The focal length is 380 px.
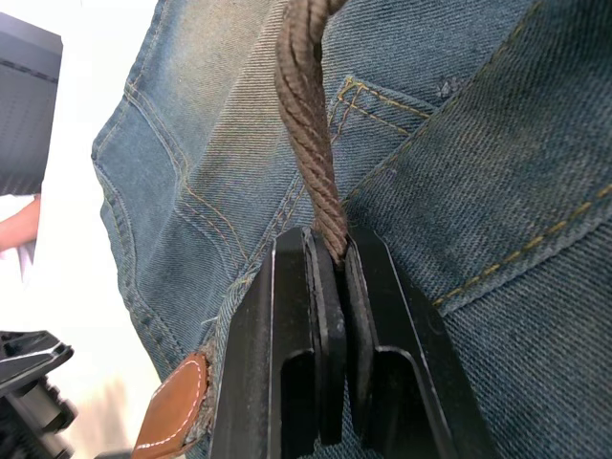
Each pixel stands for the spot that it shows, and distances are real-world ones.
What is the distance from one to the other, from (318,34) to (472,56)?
0.150 feet

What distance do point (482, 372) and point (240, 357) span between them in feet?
0.171

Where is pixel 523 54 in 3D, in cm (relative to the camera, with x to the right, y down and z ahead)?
(4.6, -3.6, 7.7)

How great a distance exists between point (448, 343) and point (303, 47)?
56 millimetres

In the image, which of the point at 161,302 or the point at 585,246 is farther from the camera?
the point at 161,302

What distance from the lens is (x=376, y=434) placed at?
6.3cm

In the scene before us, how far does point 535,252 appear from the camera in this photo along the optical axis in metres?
0.074

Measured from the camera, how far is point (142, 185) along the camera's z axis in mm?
235

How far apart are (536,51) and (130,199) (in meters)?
0.240

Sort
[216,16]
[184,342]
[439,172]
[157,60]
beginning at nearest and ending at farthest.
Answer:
[439,172], [184,342], [216,16], [157,60]

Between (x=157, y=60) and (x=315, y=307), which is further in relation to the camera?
(x=157, y=60)

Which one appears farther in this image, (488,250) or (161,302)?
(161,302)

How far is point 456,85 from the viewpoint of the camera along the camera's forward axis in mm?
90

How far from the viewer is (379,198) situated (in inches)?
3.93

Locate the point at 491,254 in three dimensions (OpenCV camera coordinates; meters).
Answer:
(0.040, 0.007, 0.079)

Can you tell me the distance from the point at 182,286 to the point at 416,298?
0.392ft

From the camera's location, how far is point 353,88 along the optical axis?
113mm

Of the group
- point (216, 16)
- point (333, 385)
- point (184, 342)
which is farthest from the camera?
point (216, 16)

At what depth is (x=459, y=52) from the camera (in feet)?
0.298

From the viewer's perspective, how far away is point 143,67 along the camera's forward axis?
267 mm

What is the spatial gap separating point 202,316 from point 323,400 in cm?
9.6

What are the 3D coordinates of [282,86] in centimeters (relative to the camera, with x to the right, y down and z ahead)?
(-0.4, -2.4, 6.6)

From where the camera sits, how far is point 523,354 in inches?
2.88
